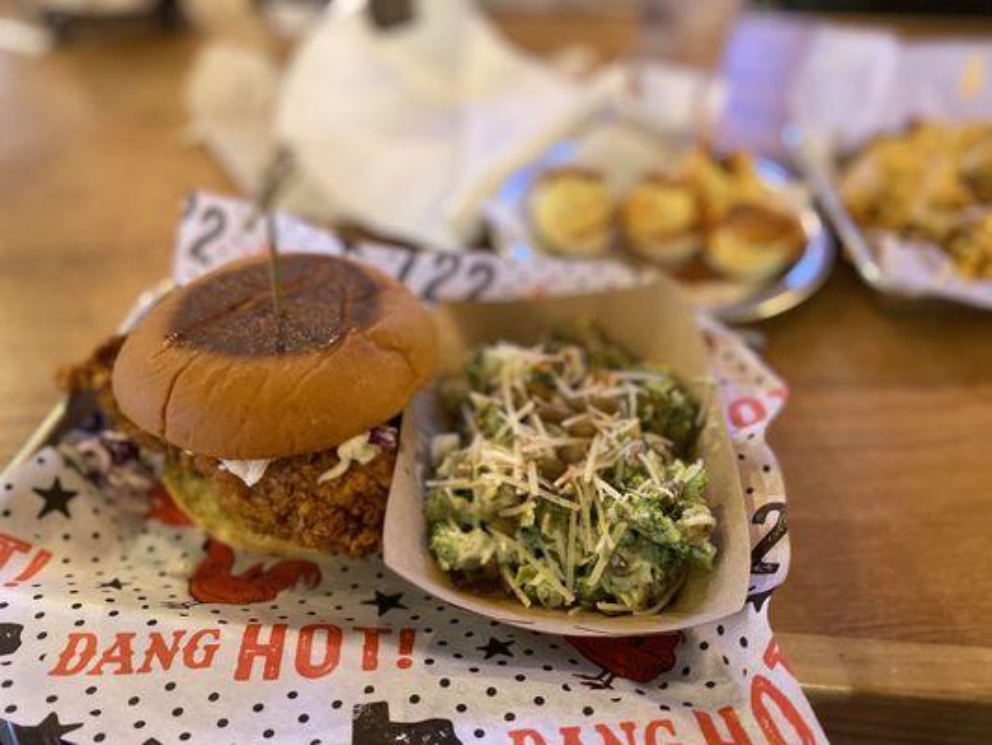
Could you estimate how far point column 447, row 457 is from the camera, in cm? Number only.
38.6
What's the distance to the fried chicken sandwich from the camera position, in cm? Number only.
36.2
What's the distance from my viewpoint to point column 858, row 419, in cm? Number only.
43.1
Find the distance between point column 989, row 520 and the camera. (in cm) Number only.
39.6
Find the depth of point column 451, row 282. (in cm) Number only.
45.5
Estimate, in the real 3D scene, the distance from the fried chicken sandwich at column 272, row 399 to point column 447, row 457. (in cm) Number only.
5.8
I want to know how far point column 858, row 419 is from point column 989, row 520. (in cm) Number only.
5.6
